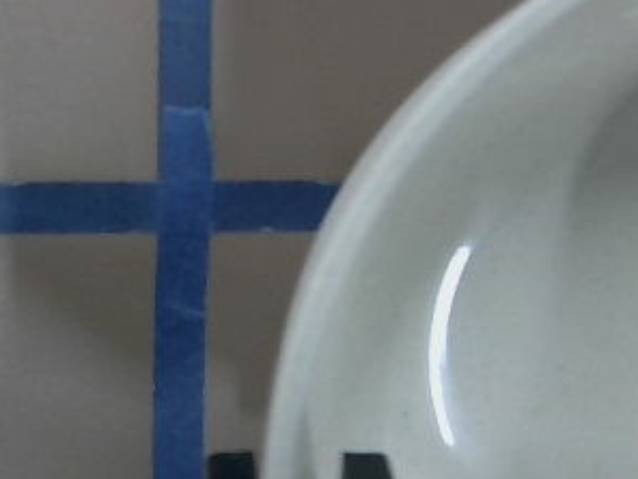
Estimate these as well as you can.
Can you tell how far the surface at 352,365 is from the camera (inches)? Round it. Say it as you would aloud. seven inches
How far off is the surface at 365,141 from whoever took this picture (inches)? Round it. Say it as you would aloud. seven inches
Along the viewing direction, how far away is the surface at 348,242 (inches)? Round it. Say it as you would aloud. seven inches
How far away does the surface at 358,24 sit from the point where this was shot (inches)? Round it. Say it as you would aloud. seven inches
